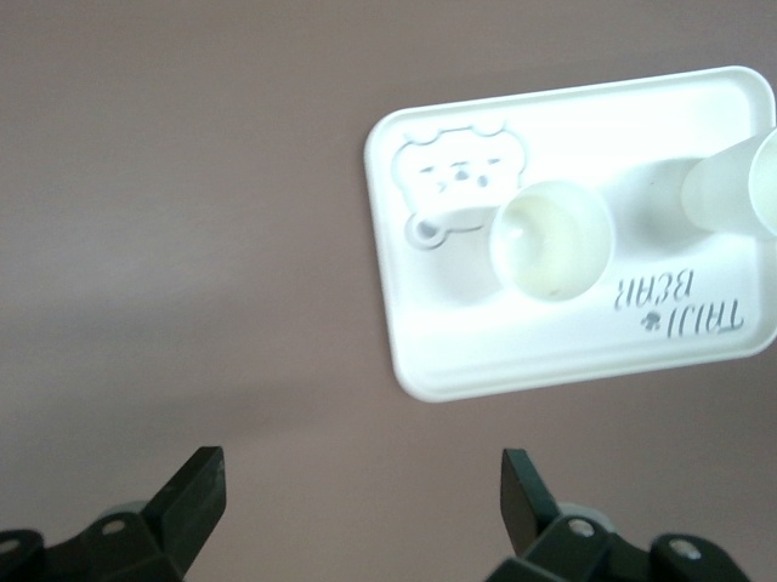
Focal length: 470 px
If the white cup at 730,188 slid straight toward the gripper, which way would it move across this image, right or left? Left.
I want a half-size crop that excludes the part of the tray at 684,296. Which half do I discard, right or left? Right.
